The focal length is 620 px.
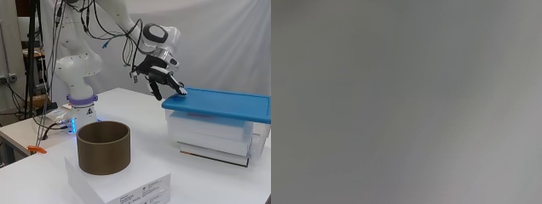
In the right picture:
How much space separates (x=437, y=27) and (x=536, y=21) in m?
0.09

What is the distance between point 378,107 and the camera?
324 millimetres

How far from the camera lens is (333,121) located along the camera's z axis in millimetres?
306

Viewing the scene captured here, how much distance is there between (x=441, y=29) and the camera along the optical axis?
367 mm

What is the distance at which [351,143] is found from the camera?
1.011 ft

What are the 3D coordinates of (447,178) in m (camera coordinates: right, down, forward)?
(0.022, 0.042, 0.338)

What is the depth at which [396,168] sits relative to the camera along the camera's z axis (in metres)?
0.32

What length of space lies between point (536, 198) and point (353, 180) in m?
0.13

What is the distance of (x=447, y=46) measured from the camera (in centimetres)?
36.7

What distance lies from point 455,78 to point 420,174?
0.07m

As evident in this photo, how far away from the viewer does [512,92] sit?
38.8cm

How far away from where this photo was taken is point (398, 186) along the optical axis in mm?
317

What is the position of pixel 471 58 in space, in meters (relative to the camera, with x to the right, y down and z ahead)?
(0.040, -0.027, 0.376)

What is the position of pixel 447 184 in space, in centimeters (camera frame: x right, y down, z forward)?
(2.2, 4.5, 33.6)

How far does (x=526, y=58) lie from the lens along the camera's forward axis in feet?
1.33

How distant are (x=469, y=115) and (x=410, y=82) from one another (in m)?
0.04

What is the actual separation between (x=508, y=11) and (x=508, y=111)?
0.07 metres

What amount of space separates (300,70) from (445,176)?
0.10 m
